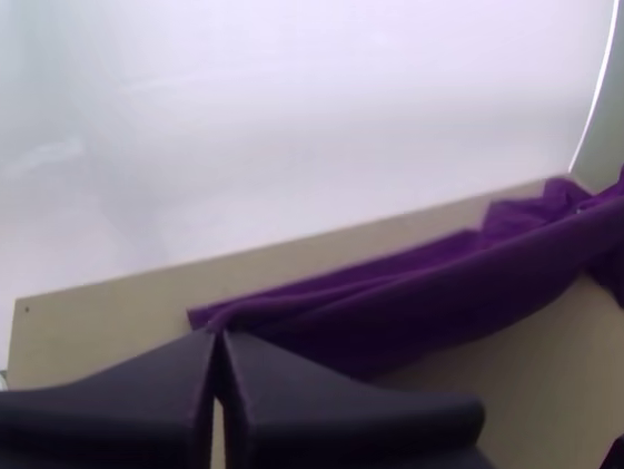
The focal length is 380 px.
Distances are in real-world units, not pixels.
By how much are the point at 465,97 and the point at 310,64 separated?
35.1 centimetres

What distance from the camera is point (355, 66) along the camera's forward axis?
558 millimetres

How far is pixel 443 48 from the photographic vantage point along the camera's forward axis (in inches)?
23.43

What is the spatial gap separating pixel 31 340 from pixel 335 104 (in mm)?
570

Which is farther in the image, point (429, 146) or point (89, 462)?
point (429, 146)

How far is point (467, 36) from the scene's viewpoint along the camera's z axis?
59.4cm

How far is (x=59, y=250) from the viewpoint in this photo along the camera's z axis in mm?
547

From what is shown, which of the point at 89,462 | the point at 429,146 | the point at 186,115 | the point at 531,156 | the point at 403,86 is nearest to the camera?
the point at 89,462

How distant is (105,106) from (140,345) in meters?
0.320

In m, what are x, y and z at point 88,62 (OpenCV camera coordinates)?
(-0.269, -0.222, 0.389)

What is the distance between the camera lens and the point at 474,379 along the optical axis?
1.362 ft

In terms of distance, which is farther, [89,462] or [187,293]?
[187,293]

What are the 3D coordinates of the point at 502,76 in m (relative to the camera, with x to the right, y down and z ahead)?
(0.421, -0.321, 0.693)

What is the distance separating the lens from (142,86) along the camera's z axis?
0.446 metres

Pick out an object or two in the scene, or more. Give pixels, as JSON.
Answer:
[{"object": "purple-looking shirt", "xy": [422, 296]}]

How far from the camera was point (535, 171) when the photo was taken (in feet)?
3.114

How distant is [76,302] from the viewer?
1.459 ft

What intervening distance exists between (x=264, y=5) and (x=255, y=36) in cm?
4.6
